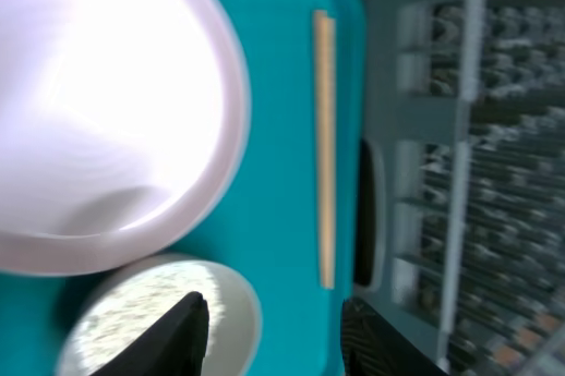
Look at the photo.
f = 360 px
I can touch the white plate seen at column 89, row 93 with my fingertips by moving 0.104 metres to the left, 0.032 metres up and 0.128 metres forward.
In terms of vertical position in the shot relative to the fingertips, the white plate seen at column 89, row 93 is further up.
